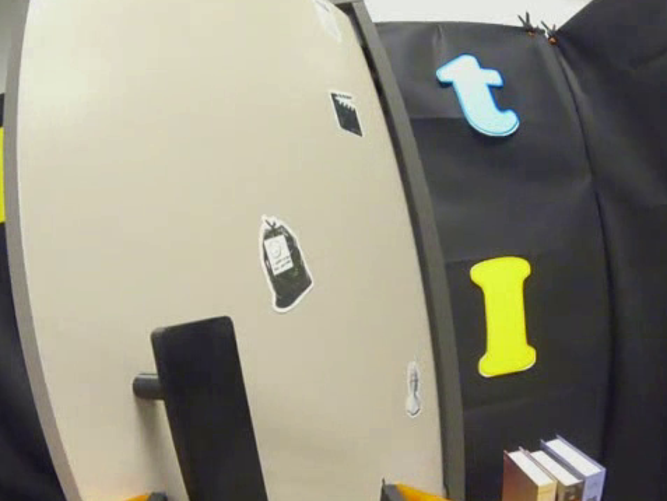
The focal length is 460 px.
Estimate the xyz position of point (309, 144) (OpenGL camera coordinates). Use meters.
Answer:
(-0.013, 0.073, -0.266)

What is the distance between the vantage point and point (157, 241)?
14.9cm

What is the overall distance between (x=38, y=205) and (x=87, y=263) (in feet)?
0.085

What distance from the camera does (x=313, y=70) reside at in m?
0.302

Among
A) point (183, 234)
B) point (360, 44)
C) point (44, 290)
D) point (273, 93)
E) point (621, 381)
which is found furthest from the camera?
point (621, 381)

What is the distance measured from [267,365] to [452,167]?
0.892m

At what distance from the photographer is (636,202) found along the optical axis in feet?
2.822

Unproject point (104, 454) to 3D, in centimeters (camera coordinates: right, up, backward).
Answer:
(-6.8, -6.9, -11.0)

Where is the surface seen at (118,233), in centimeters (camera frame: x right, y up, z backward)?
(-7.0, 0.8, -13.6)

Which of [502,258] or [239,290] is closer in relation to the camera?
[239,290]

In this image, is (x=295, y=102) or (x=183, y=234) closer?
(x=183, y=234)

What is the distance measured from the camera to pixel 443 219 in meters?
0.968

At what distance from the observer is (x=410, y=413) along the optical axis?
1.032 feet

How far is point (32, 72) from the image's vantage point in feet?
0.374

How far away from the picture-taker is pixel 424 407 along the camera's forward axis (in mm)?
341

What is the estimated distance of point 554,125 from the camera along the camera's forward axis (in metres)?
1.001

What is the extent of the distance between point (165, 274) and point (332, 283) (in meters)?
0.116

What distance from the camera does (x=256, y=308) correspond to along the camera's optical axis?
189 millimetres

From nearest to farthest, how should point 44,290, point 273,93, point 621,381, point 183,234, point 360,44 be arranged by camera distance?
point 44,290 < point 183,234 < point 273,93 < point 360,44 < point 621,381

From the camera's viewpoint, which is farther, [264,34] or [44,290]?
[264,34]

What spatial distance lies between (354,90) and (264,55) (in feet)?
0.421

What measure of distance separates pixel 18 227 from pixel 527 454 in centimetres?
72.1

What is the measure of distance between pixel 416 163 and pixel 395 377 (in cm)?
21.5
